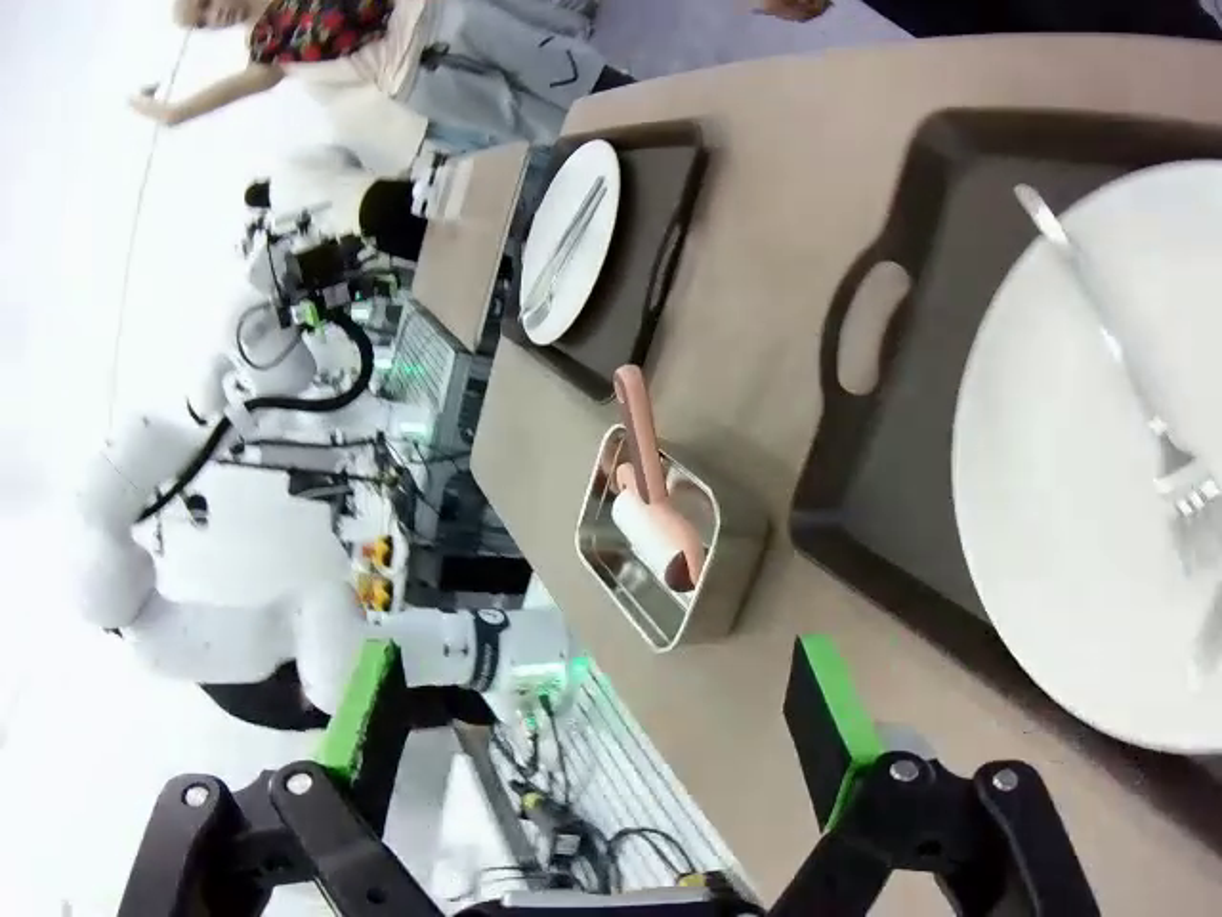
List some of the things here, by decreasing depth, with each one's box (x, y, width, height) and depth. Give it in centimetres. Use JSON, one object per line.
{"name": "silver fork", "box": [521, 176, 86, 151], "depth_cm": 89.5}
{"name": "white plate", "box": [521, 139, 100, 207], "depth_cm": 85.5}
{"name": "dark brown tray", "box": [502, 120, 204, 281], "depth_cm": 67.3}
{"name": "metal rectangular container", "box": [575, 424, 193, 227], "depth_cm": 44.8}
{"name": "dark brown tray", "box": [790, 111, 432, 709], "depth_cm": 39.5}
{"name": "white plate", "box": [953, 162, 269, 591], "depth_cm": 27.5}
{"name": "silver fork", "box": [1014, 185, 208, 386], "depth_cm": 22.4}

